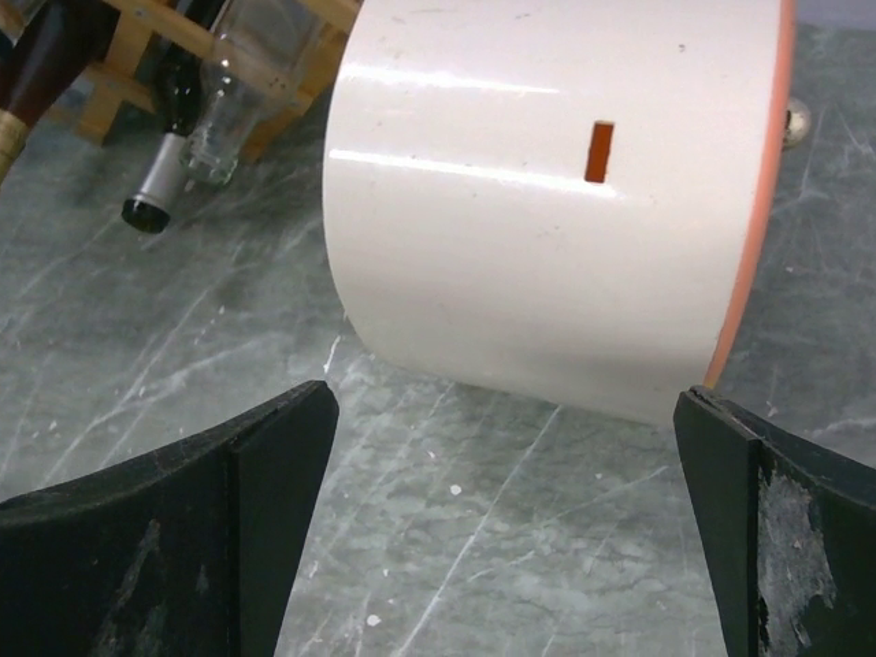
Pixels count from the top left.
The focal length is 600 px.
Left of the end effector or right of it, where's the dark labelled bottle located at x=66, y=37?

I'd say left.

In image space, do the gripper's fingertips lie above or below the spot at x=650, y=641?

The gripper's fingertips appear above the spot at x=650, y=641 in the image.

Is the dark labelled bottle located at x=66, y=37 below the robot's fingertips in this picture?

No.

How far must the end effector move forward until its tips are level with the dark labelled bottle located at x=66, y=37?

318 millimetres more.

